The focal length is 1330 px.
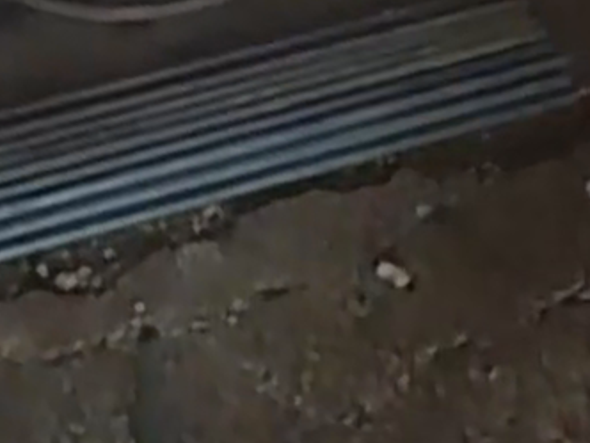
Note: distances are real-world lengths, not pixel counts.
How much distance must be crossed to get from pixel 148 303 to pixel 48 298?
2.22 inches

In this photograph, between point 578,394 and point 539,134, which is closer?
point 578,394

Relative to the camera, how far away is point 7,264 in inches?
30.66

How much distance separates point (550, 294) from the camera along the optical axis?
719 mm

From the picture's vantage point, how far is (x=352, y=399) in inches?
26.45

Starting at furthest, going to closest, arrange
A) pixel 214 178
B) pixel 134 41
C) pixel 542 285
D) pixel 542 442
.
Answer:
pixel 134 41 > pixel 214 178 > pixel 542 285 > pixel 542 442

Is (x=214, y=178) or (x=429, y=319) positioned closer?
(x=429, y=319)

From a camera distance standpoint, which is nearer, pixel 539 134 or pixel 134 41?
pixel 539 134

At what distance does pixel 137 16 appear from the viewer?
37.99 inches

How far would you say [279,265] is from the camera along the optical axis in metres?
0.741

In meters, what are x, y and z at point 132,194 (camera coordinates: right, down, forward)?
(-0.097, -0.016, 0.800)

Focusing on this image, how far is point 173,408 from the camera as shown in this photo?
667 millimetres

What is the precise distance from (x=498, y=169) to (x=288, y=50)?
170 mm

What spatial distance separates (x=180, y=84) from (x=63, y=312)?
0.632 feet

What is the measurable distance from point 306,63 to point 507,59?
13.1 cm

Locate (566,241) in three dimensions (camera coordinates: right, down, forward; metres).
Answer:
(0.154, 0.011, 0.749)

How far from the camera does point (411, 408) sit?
664 mm

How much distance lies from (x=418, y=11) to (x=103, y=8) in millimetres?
228

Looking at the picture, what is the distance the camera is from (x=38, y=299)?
2.420ft

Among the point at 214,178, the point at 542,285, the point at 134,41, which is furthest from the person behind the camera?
the point at 134,41

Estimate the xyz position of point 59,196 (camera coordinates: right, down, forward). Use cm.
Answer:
(-13.9, -1.5, 79.7)

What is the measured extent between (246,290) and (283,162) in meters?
0.121

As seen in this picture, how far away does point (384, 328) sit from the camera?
27.78 inches
